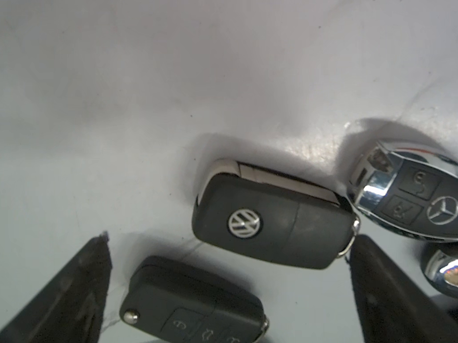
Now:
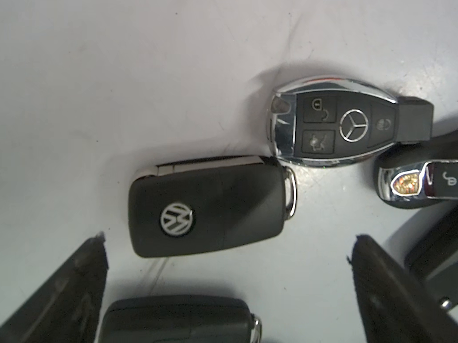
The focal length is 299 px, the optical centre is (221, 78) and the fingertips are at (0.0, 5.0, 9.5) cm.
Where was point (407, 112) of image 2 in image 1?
out of view
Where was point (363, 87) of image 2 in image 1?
out of view
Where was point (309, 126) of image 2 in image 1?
[402, 194]
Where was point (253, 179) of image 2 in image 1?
[324, 216]
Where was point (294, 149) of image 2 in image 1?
[375, 206]
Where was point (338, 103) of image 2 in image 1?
[439, 185]
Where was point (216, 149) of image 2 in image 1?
[295, 168]
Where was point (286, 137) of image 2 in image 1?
[374, 193]
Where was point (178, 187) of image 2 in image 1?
[256, 198]
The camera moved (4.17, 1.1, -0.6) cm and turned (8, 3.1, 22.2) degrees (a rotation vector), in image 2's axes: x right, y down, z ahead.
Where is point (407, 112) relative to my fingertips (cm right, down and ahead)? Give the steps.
Match in image 1: out of view, so can't triangulate
Estimated depth ≈ 12.9 cm
Right of the camera = (x - centre x) * depth / focal length = (407 - 221) * 12.9 / 299 = 8.0 cm
Down from the camera = (y - centre y) * depth / focal length = (112 - 78) * 12.9 / 299 = 1.5 cm
Offset = (right, down, depth) - fingertips = (8.0, 1.5, 12.9) - (0.0, 5.0, 9.5) = (8.0, -3.5, 3.4) cm
Between the fingers? no
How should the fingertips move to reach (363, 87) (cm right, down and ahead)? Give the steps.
Match in image 1: out of view, so can't triangulate
Estimated depth ≈ 12.6 cm
Right of the camera = (x - centre x) * depth / focal length = (363 - 221) * 12.6 / 299 = 6.0 cm
Down from the camera = (y - centre y) * depth / focal length = (87 - 78) * 12.6 / 299 = 0.4 cm
Offset = (right, down, depth) - fingertips = (6.0, 0.4, 12.6) - (0.0, 5.0, 9.5) = (6.0, -4.6, 3.1) cm
Between the fingers? no
